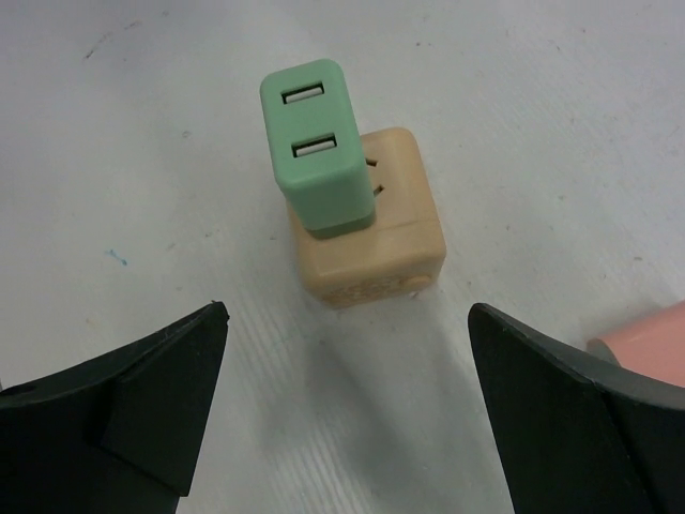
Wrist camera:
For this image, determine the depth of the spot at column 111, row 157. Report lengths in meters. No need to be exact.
Approx. 0.25 m
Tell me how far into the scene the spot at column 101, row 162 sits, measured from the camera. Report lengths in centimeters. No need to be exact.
Approx. 25 cm
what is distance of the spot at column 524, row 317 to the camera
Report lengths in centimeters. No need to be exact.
Approx. 19 cm
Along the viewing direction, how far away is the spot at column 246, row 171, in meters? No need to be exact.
Approx. 0.23 m
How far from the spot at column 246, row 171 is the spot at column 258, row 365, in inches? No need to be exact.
Approx. 4 in
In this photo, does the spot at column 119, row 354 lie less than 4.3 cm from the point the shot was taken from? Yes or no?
No
